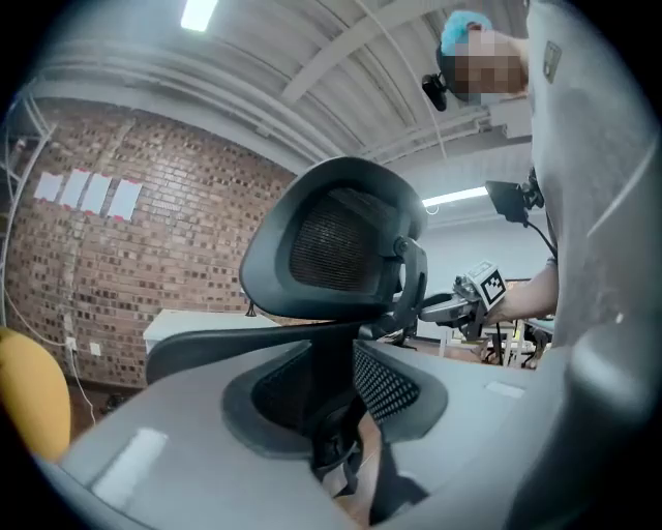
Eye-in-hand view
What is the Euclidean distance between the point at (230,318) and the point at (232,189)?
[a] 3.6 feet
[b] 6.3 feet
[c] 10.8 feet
a
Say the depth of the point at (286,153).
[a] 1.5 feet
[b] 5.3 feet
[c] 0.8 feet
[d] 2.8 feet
b
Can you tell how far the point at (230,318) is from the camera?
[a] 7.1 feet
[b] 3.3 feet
b
